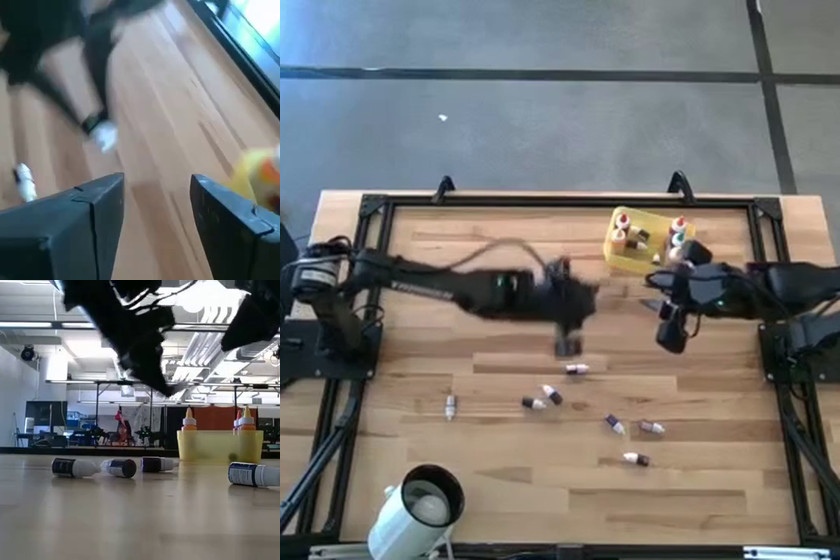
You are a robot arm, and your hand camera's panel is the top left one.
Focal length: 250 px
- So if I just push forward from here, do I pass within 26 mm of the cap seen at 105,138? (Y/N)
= N
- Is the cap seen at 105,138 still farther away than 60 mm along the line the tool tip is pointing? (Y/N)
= Y
